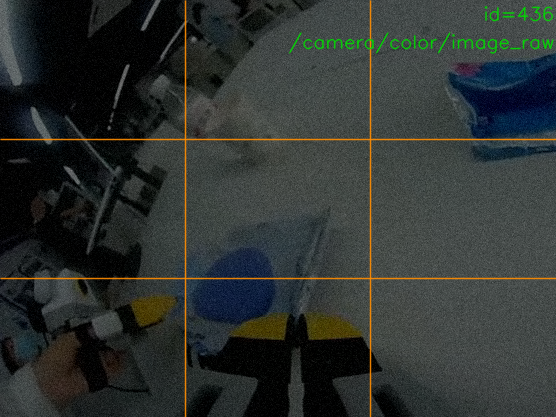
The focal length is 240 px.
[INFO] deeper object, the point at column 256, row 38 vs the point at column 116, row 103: The point at column 116, row 103.
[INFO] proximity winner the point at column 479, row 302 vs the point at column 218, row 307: The point at column 479, row 302.
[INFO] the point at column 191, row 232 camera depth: 371 mm.
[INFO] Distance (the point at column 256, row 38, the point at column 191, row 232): 2841 mm.
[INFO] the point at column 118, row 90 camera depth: 3941 mm.
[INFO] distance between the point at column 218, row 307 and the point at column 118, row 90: 5771 mm.
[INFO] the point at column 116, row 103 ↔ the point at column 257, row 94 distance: 5465 mm.
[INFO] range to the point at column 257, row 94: 477 mm.
